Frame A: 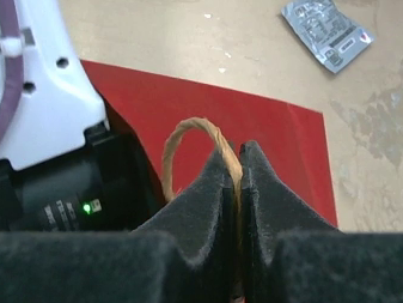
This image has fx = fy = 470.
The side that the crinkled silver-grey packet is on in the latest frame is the right.
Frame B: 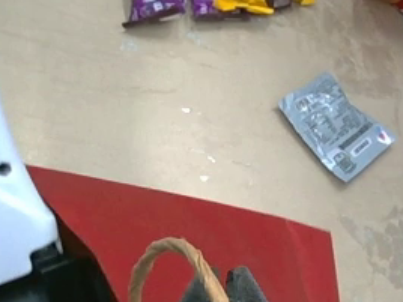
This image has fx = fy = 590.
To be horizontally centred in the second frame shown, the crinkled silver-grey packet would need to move left.
